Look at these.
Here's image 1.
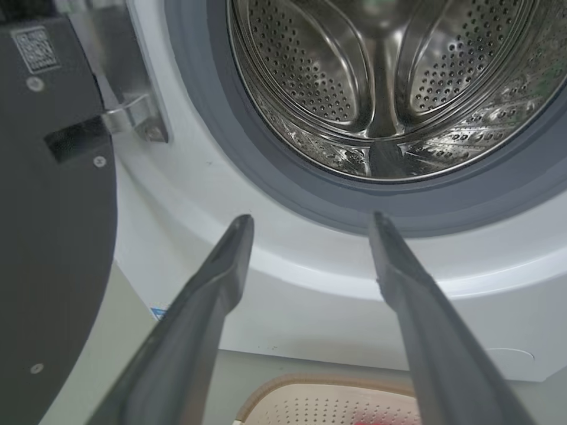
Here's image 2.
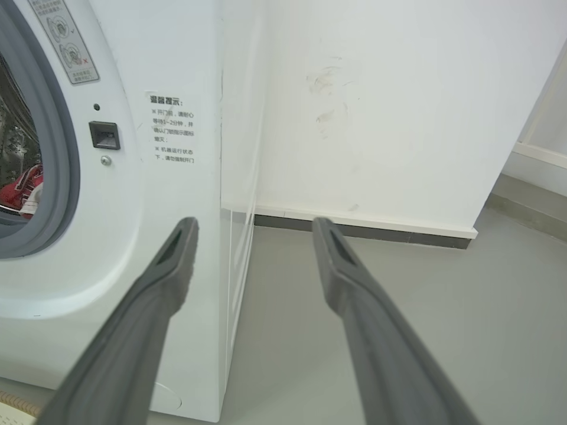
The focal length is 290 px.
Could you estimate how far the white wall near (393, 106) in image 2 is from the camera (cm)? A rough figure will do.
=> 76 centimeters
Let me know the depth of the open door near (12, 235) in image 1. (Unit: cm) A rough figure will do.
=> 18 centimeters
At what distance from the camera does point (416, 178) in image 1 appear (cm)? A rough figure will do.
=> 32 centimeters
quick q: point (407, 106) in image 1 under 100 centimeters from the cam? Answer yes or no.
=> Yes
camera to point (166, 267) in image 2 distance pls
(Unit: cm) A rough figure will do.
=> 8 centimeters
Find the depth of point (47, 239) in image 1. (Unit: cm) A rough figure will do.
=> 20 centimeters
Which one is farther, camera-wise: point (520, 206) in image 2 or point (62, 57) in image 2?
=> Point (520, 206) in image 2
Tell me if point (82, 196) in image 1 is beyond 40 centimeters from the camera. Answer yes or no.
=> No
